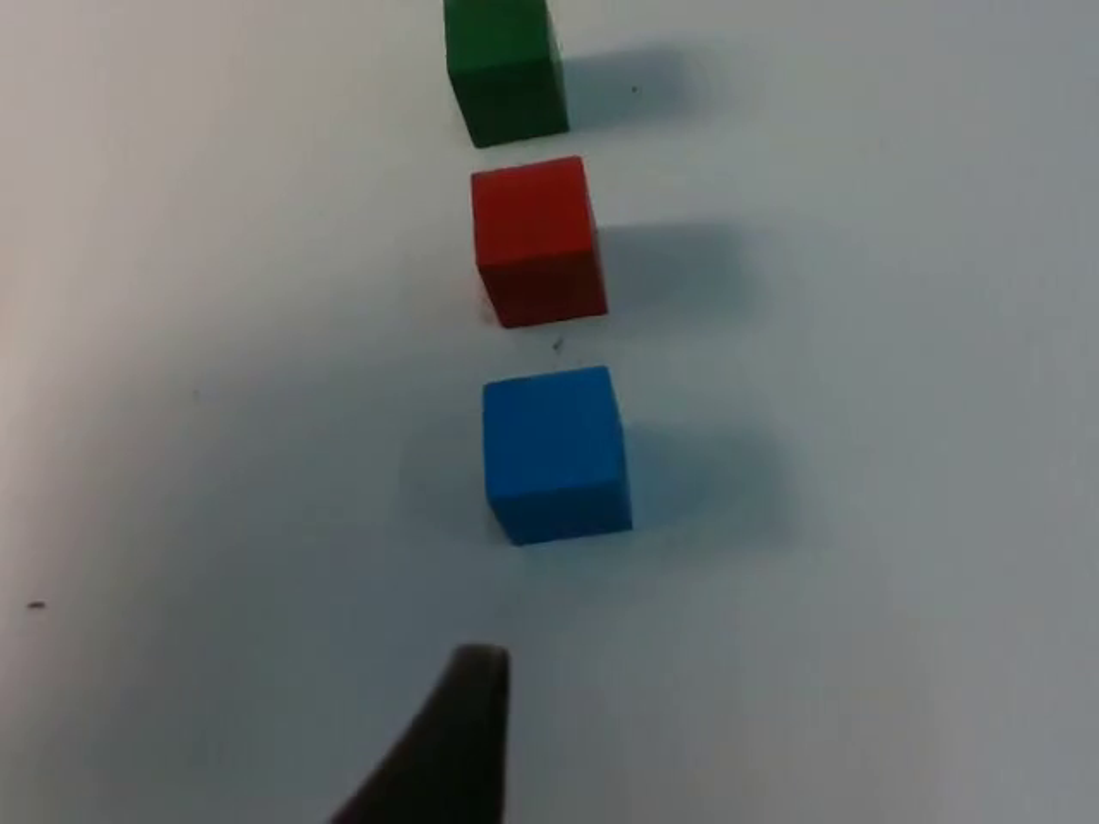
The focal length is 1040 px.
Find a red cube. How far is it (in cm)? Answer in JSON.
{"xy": [536, 244], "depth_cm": 41.9}
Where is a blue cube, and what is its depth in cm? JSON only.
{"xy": [555, 450], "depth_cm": 37.5}
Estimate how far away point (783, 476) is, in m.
0.409
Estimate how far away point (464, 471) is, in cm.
43.6
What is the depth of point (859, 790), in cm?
35.5
